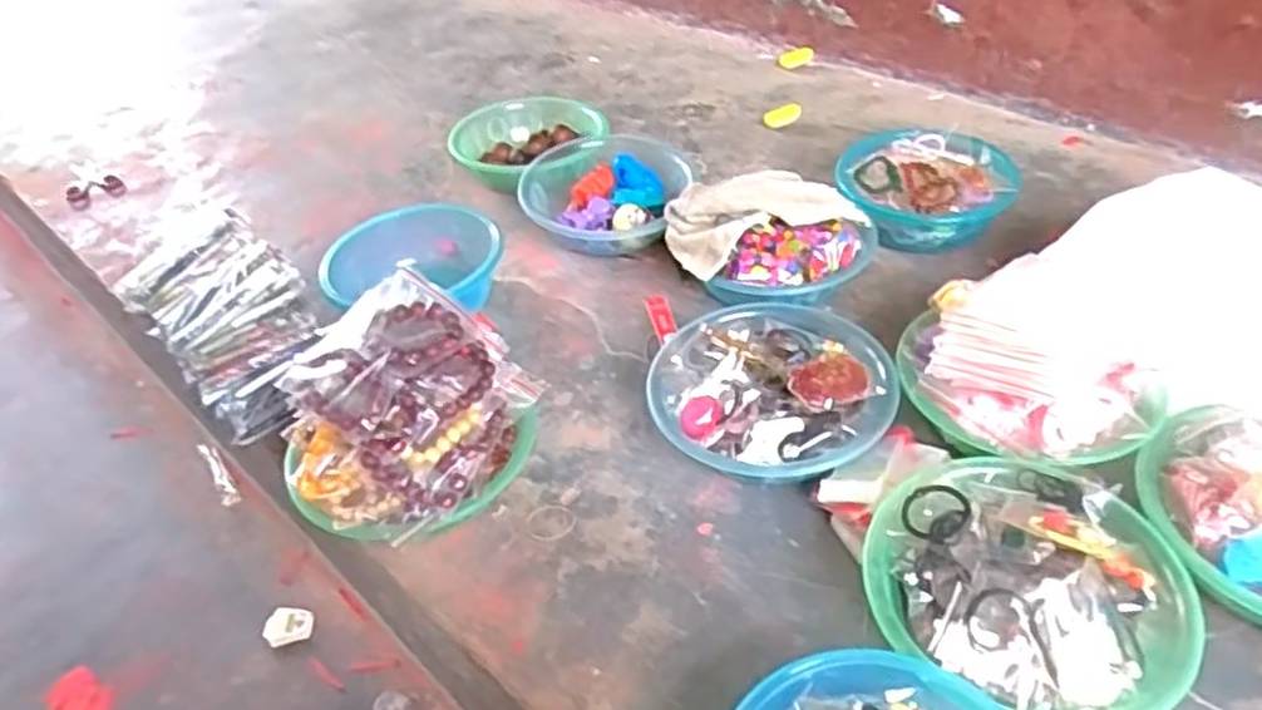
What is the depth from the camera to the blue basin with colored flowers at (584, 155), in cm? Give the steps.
Edges: (519, 178), (698, 176)
Real span across the view ≈ 24.5 cm
Apparent span = √((698 − 519)² + (178 − 176)²) = 179 px
Focal length ≈ 870 px
Depth = focal length × real span / apparent span = 870 × 24.5 / 179 = 119.1 cm
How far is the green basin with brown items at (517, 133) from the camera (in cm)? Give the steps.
Edges: (466, 169), (578, 100)
Real span across the view ≈ 20.0 cm
Apparent span = √((578 − 466)² + (169 − 100)²) = 132 px
Depth = focal length × real span / apparent span = 870 × 20.0 / 132 = 131.8 cm
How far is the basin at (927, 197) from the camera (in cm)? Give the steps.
Edges: (834, 183), (1022, 183)
Real span across the view ≈ 24.9 cm
Apparent span = 1022 − 834 = 188 px
Depth = focal length × real span / apparent span = 870 × 24.9 / 188 = 115.2 cm
